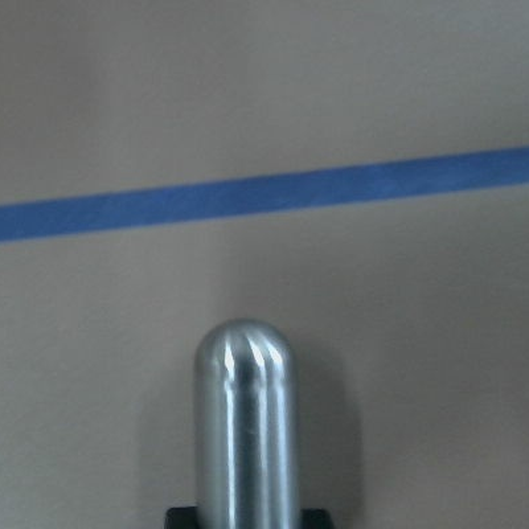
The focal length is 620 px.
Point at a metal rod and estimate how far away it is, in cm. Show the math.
Pixel: (247, 483)
Opposite edges: (196, 425), (295, 424)
Size in pixels = √((295 - 196)² + (425 - 424)²) = 99 px
Actual size ≈ 2.4 cm
Distance from the camera = focal length · actual size / size in pixels = 620 · 2.4 / 99 = 15.0 cm
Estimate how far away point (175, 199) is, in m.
0.164
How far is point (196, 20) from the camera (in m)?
0.165
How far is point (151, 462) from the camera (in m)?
0.162
